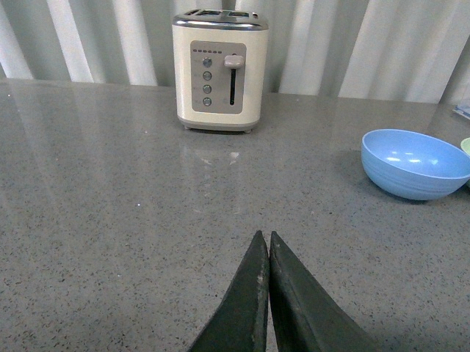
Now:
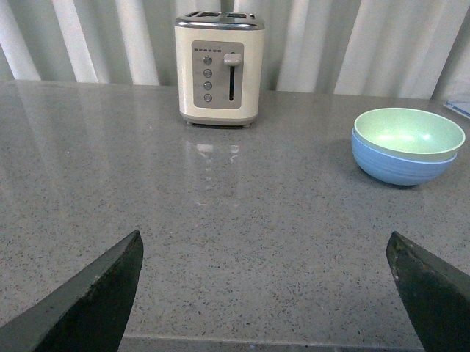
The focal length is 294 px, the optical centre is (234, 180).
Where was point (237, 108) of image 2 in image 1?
[238, 113]
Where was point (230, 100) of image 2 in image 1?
[231, 104]
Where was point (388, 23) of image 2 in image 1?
[396, 24]
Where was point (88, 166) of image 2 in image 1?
[78, 174]
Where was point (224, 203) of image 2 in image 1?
[223, 219]
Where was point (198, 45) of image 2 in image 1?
[197, 45]
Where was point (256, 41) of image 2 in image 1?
[259, 42]
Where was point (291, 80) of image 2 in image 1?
[294, 82]
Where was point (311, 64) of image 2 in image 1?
[315, 66]
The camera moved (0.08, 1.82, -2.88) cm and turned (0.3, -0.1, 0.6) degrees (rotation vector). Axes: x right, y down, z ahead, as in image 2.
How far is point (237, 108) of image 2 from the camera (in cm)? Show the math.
Same point in image 1: (238, 113)
Lens distortion: small
Corrected for the turn = (238, 113) rotated by (-0.3, 0.1, -0.6) degrees = (238, 115)
Shift in y = 115 - 108 = 7 px, too small to triangulate
Depth ~ 52.2 cm
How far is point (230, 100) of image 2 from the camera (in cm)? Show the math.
Same point in image 1: (231, 104)
Lens distortion: small
Corrected for the turn = (231, 104) rotated by (-0.3, 0.1, -0.6) degrees = (231, 106)
Shift in y = 106 - 100 = 6 px, too small to triangulate
Depth ~ 51.3 cm
